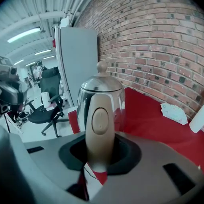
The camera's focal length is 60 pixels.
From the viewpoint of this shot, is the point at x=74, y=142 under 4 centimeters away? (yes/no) no
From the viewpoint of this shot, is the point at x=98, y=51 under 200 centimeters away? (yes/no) yes
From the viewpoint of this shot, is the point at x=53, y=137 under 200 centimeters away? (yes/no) yes
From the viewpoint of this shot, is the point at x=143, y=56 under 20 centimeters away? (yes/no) no
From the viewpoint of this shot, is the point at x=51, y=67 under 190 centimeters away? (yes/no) no
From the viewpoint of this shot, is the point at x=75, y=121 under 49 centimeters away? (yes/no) yes
